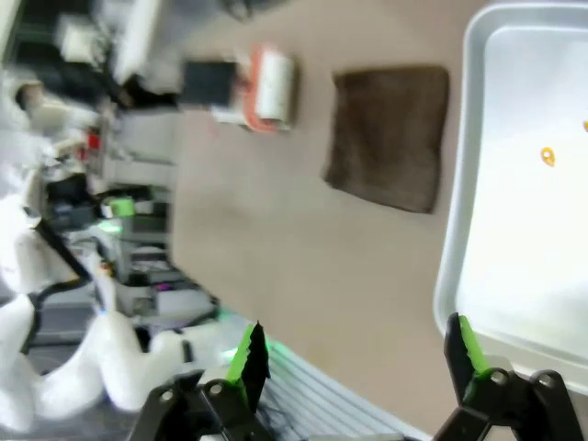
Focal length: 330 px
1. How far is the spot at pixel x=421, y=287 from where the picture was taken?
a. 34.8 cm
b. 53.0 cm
a. 34.8 cm
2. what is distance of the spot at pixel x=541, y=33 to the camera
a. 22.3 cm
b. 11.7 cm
a. 22.3 cm
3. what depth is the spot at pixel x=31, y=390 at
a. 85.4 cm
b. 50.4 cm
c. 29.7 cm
b. 50.4 cm
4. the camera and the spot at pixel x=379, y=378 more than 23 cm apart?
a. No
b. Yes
b. Yes
